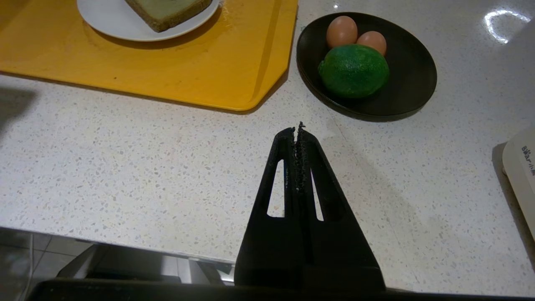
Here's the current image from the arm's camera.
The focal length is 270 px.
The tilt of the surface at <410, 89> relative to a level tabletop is 16°.
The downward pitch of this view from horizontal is 64°.
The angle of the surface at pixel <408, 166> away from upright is 90°.
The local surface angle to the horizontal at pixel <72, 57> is 2°.
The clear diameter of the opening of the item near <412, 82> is 17.9 centimetres.
